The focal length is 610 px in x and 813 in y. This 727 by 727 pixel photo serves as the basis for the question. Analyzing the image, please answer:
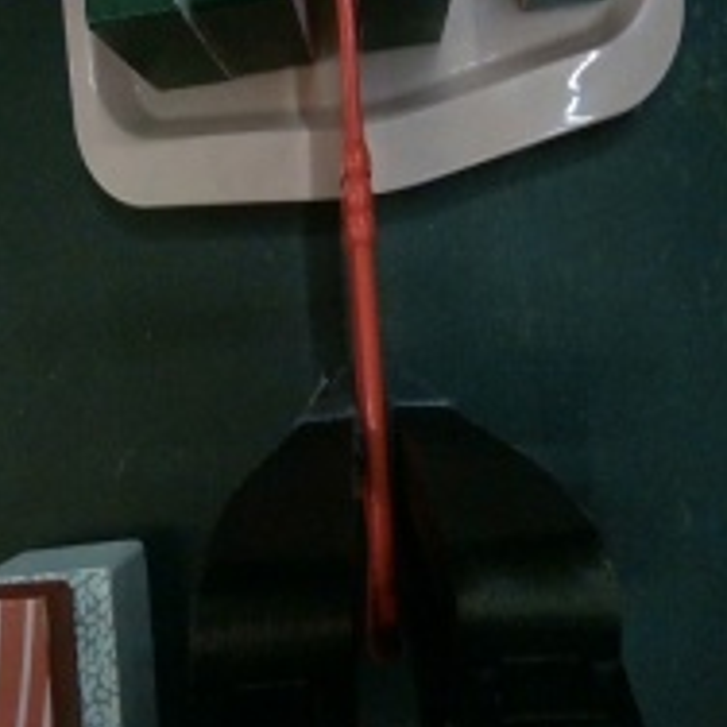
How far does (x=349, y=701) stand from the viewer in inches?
2.87

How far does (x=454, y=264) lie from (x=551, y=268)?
0.98 inches

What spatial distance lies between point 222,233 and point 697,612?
0.469ft

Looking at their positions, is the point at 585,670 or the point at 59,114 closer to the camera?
the point at 585,670

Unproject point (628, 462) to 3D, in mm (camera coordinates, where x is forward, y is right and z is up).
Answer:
(158, 67, -19)

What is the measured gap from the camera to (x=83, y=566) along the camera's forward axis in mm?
146

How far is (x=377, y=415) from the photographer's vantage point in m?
0.112

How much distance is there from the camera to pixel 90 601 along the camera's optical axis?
143 mm

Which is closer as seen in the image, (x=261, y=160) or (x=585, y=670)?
(x=585, y=670)

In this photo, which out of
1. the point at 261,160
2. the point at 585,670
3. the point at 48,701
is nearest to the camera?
the point at 585,670

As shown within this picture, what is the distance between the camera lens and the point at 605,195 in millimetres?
157

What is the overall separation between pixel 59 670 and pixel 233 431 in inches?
2.26

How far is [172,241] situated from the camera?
0.536 feet

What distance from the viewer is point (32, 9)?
165 millimetres

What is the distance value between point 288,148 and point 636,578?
121 millimetres

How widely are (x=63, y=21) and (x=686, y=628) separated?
207 millimetres

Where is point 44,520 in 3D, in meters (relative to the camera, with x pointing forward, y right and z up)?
(0.166, -0.088, -0.032)

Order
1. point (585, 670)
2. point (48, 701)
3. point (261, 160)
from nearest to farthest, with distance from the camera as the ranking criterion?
point (585, 670) < point (48, 701) < point (261, 160)

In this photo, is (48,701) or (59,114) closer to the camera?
(48,701)

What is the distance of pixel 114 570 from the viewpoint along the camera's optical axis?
0.480 feet

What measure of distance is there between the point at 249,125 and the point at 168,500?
0.257 ft

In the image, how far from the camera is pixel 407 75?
155 mm

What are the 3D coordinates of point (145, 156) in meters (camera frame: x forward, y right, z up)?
(0.154, -0.057, 0.041)
